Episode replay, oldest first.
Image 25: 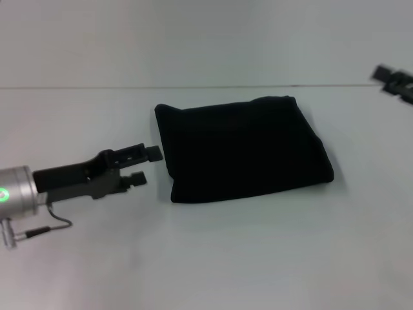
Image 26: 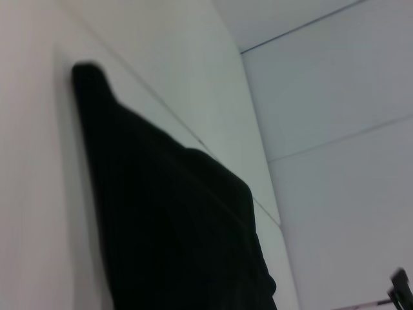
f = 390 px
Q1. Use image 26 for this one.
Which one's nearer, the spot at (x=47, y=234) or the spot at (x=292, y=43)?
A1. Between the spot at (x=47, y=234) and the spot at (x=292, y=43), the lens is nearest to the spot at (x=47, y=234).

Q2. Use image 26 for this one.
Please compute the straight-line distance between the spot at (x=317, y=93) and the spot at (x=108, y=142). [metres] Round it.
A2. Taking depth into account, the spot at (x=317, y=93) and the spot at (x=108, y=142) are 0.85 meters apart.

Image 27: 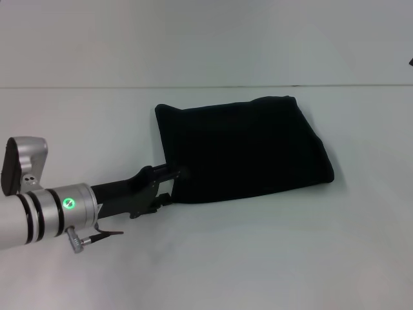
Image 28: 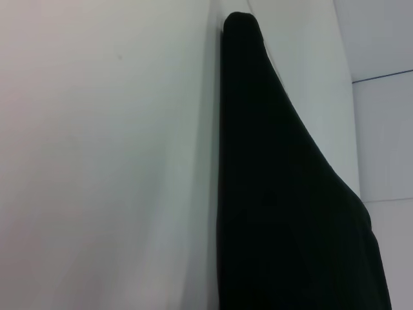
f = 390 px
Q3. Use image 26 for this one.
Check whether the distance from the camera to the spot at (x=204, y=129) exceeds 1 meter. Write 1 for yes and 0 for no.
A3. 0

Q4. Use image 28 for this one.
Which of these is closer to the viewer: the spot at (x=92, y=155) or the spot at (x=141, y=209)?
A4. Between the spot at (x=92, y=155) and the spot at (x=141, y=209), the one that comes first in depth is the spot at (x=92, y=155).

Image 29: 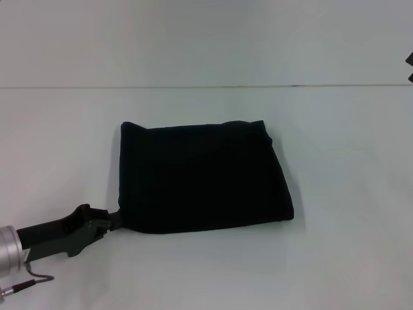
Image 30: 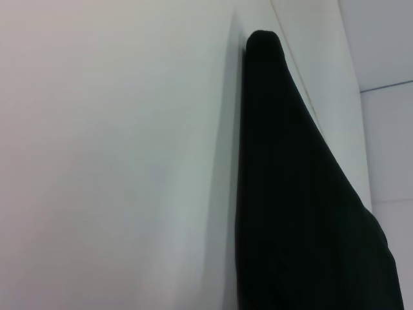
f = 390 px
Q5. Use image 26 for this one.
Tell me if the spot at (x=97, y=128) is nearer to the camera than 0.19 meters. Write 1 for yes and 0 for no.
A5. 0

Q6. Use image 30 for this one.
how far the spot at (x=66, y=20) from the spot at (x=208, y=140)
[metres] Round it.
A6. The segment joining the spot at (x=66, y=20) and the spot at (x=208, y=140) has a length of 0.10 meters.

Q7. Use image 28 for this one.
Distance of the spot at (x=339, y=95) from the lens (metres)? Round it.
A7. The photo places the spot at (x=339, y=95) at a depth of 0.82 meters.

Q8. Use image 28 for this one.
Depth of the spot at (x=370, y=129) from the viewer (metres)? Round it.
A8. The spot at (x=370, y=129) is at a depth of 1.03 meters.

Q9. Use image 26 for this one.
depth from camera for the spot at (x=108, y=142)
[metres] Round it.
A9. The camera sees the spot at (x=108, y=142) at a depth of 0.30 meters.

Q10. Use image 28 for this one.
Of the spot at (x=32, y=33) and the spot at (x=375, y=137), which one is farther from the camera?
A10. Of the spot at (x=375, y=137) and the spot at (x=32, y=33), the one sitting further away is the spot at (x=375, y=137).

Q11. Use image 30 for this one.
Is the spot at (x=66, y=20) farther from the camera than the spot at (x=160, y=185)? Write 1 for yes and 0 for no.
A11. 0

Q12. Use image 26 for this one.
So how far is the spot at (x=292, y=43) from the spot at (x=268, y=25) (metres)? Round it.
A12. Between the spot at (x=292, y=43) and the spot at (x=268, y=25), the distance is 0.09 meters.

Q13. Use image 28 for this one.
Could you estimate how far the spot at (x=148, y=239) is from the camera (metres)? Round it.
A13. Along the camera's viewing axis, the spot at (x=148, y=239) is 0.16 meters out.

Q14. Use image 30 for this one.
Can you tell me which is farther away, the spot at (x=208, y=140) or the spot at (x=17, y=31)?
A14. Of the two, the spot at (x=208, y=140) and the spot at (x=17, y=31), the farther is the spot at (x=208, y=140).

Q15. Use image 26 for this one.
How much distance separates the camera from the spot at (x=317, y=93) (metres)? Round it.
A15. Measured from the camera, the spot at (x=317, y=93) is 1.05 meters away.

